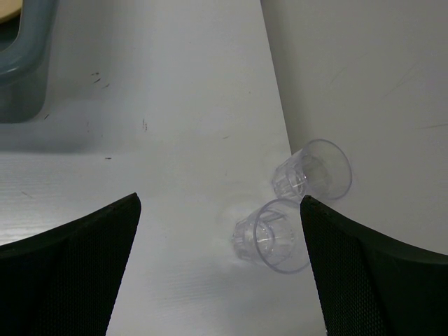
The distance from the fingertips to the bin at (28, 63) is 18.7 cm.
